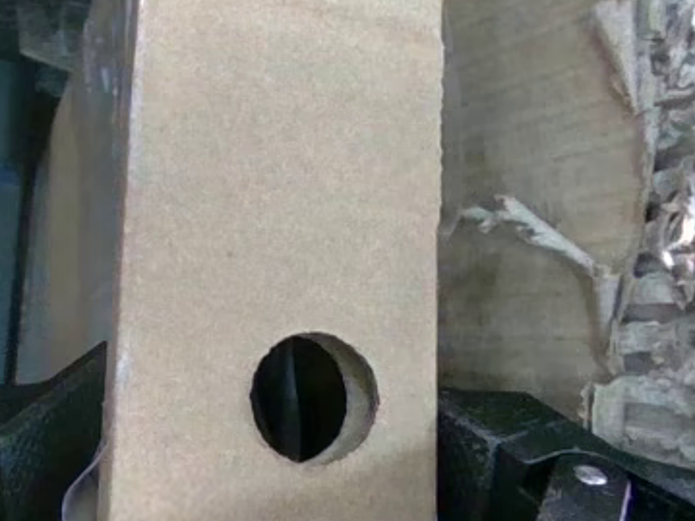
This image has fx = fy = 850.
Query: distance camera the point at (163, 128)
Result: 12.3 centimeters
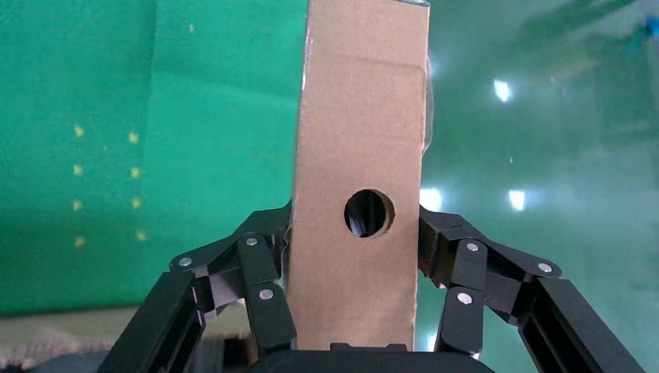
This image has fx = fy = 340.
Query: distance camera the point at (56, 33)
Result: 49.8 centimeters
